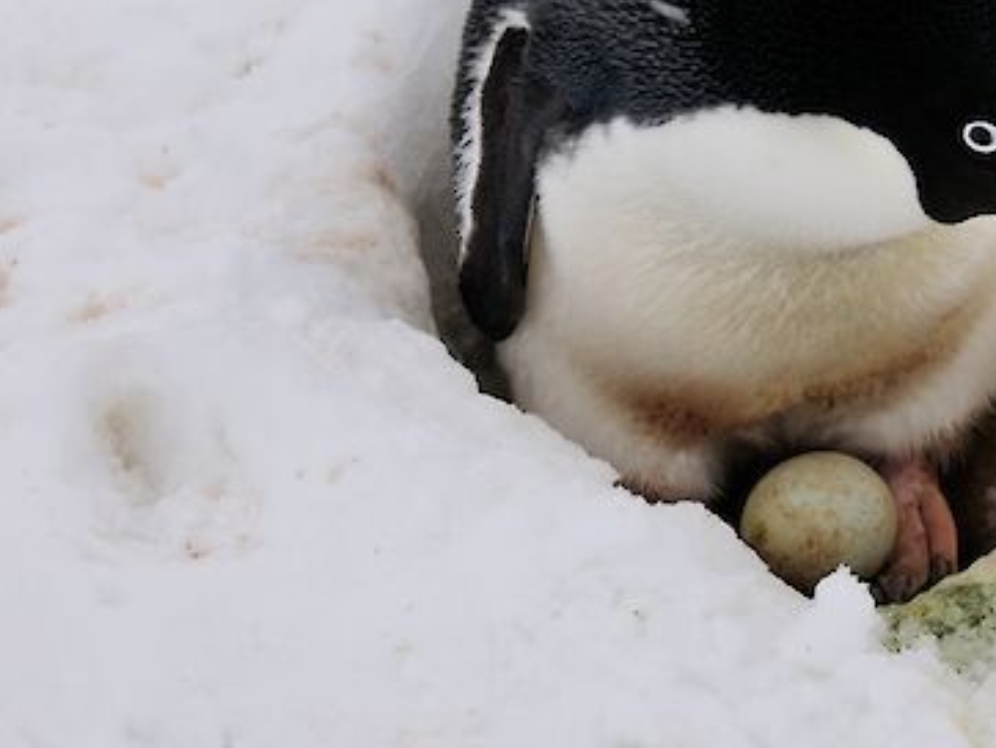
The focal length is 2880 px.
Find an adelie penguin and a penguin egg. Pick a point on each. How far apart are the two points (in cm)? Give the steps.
Adelie penguin: at (769, 144), depth ≈ 107.9 cm
Penguin egg: at (821, 518), depth ≈ 114.7 cm
Offset in the image plane ≈ 14.9 cm
Depth offset = 114.7 − 107.9 = 6.8 cm
Distance = √(offset in the image plane² + depth offset²) = √(14.9² + 6.8²) = 16.4 cm
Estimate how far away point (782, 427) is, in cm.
121.4
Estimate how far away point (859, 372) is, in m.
1.192
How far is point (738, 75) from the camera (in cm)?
107.1
